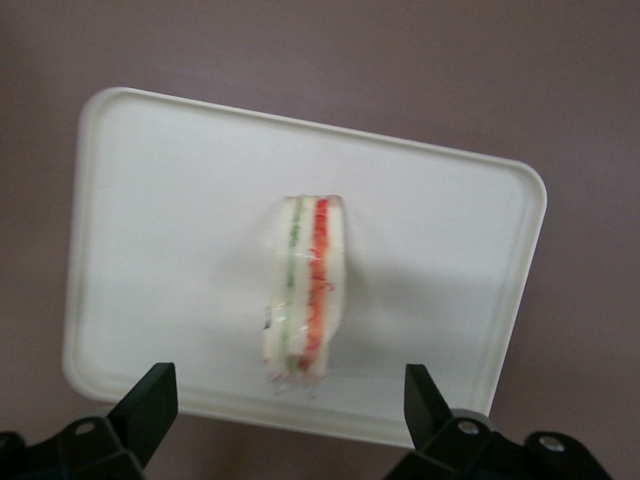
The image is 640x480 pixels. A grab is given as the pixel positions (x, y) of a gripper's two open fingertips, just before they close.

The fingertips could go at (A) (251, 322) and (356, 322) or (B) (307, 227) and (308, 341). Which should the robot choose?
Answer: A

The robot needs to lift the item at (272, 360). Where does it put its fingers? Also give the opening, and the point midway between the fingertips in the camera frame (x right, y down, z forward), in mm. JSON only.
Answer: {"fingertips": [[258, 281], [356, 293]], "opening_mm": 75, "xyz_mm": [-11, 32, 297]}

